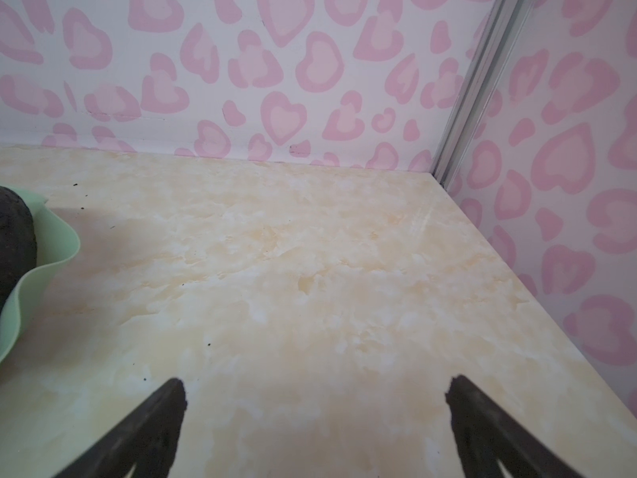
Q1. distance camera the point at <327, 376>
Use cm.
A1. 19.4 cm

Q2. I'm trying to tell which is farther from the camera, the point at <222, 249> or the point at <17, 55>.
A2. The point at <17, 55>

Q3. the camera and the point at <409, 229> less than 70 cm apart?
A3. Yep

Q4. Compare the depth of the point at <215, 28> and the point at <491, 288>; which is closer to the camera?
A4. The point at <491, 288>

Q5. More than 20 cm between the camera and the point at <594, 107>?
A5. Yep

